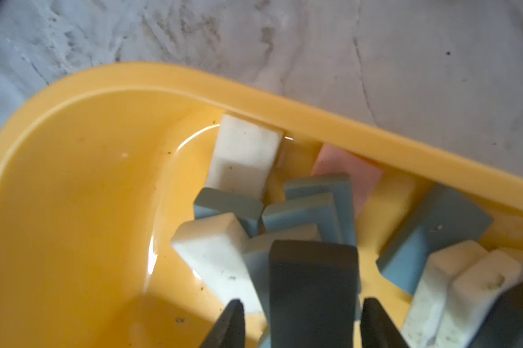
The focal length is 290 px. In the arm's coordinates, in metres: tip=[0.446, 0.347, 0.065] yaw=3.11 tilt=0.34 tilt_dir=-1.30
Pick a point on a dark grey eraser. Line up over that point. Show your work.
Dark grey eraser: at (312, 317)
Spot straight below the gripper: (306, 315)
Gap right in the image ≈ 0.003 m
Gap up in the image ≈ 0.009 m
Image right, in the arm's axes = (cos(yaw), sin(yaw)) = (cos(3.11), sin(3.11)) = (-1.000, 0.032)
Image up, in the arm's axes = (-sin(yaw), cos(yaw)) = (-0.032, -1.000)
Move = gap right × image right + gap up × image up = 0.003 × (-1.000, 0.032) + 0.009 × (-0.032, -1.000) = (-0.003, -0.009) m
Goal = tip + move = (0.446, 0.347) + (-0.003, -0.009) = (0.443, 0.338) m
Distance to move = √((-0.003)² + (-0.009)²) = 0.009 m
Lined up to begin with (within 0.02 m)? 0.009 < 0.02, so yes
